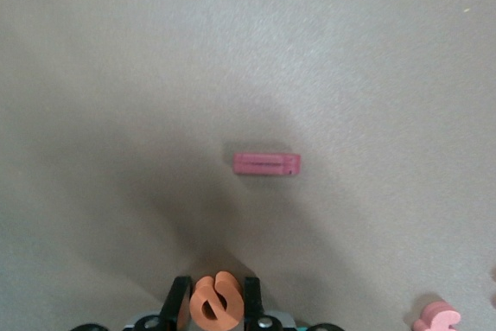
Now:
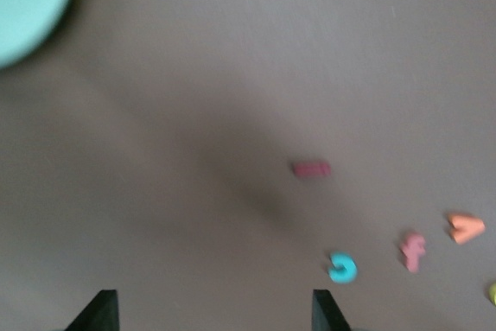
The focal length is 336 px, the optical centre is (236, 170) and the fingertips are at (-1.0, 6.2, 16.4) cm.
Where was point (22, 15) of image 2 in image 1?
out of view
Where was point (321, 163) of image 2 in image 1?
[286, 155]
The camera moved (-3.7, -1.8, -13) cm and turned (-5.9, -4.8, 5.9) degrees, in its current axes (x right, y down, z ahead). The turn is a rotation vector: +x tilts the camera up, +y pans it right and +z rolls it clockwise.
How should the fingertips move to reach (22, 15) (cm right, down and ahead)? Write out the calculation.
In image 1: out of view, so can't triangulate
Depth by eye ≈ 24.3 cm
Right of the camera ≈ -15.7 cm
Down from the camera ≈ -11.3 cm
Offset = (right, down, depth) - fingertips = (-15.7, -11.3, 24.3) - (-1.0, 6.2, 16.4) = (-14.7, -17.5, 7.9) cm
Between the fingers? no
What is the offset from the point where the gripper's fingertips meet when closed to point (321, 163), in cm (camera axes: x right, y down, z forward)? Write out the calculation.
In image 1: (286, 155)
Lens distortion: small
Without the rotation = (286, 155) rotated by (5.9, 4.8, -5.9) degrees = (312, 113)
Disparity in y = 113 - 163 = -50 px
Pixels from centre = 113 - 170 = -57 px
Depth = (focal length * move down - pixels from centre * move ahead) / disparity = (336 * (-1.8) - (-57) * (-13)) / (-50) = (-604.8 - 741) / (-50) = -1345.8 / (-50) = 26.9 cm
Right of the camera = (x - centre x) * depth / focal length = (321 - 236) * 26.9 / 336 = 6.8 cm
Down from the camera = (y - centre y) * depth / focal length = (163 - 170) * 26.9 / 336 = -0.6 cm
Offset = (right, down, depth) - fingertips = (6.8, -0.6, 26.9) - (-1.0, 6.2, 16.4) = (7.8, -6.8, 10.5) cm
Between the fingers? no
